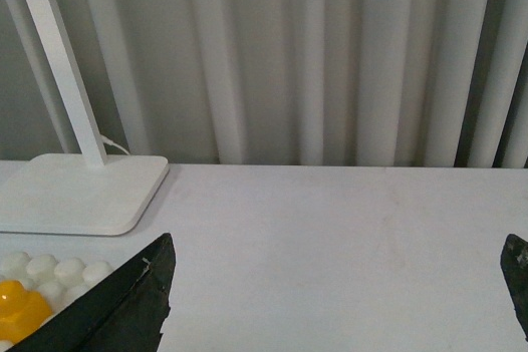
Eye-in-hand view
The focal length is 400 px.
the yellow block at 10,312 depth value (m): 0.321
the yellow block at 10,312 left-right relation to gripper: left
